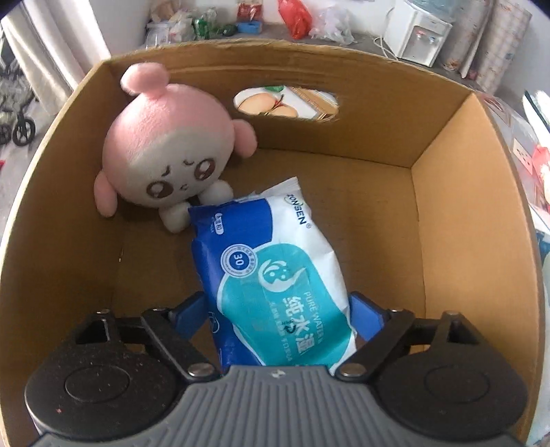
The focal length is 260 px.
Measured in 3D, the distance from the point at (269, 153) to the point at (119, 295) is 192 mm.
Seen from the camera, the point at (119, 295) lies at a depth of 192 mm.
From the look of it, the point at (269, 153) is 238 mm from the camera.
Between the point at (158, 140) and the point at (371, 221), the lens is nearest to the point at (158, 140).
The segment joining the point at (60, 187) and the point at (158, 140) has a length of 77 mm.
From the viewpoint, the point at (455, 293) is farther than the point at (60, 187) by approximately 34 mm.
The z-distance from the camera to the point at (498, 184) is 116 mm.
Measured point to point, the point at (498, 184) and the point at (371, 221) are 120 mm apart.
